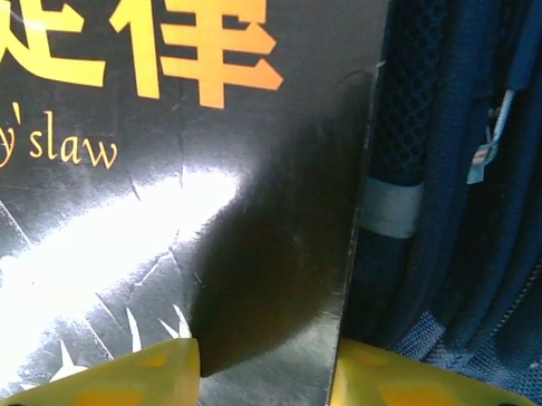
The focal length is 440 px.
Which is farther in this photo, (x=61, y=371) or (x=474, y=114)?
(x=61, y=371)

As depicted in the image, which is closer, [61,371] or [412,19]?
[412,19]

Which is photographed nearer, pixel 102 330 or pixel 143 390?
pixel 143 390

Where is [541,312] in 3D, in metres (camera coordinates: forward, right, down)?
(0.086, 0.052, 0.021)

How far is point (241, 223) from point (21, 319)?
0.063 meters

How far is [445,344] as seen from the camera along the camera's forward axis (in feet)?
0.302

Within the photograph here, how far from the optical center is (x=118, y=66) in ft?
0.225

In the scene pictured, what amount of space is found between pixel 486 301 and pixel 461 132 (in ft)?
0.118

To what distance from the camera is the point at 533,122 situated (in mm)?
73

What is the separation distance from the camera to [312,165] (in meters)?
0.065

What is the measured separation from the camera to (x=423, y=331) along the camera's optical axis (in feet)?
0.298

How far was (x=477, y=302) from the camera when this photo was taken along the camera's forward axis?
8.5 cm

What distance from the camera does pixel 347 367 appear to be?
0.076 meters

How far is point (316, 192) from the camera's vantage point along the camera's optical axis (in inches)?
2.62

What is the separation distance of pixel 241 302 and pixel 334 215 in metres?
0.024

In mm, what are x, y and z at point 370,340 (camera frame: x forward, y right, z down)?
(89, 20, 28)

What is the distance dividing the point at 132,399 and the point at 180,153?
0.131 ft

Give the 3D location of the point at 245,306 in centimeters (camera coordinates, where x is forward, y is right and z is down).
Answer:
(7.8, -0.5, 1.8)

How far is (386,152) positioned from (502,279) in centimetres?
3.6

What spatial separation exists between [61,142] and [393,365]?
71 mm

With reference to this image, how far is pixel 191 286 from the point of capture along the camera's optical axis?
8.0 centimetres
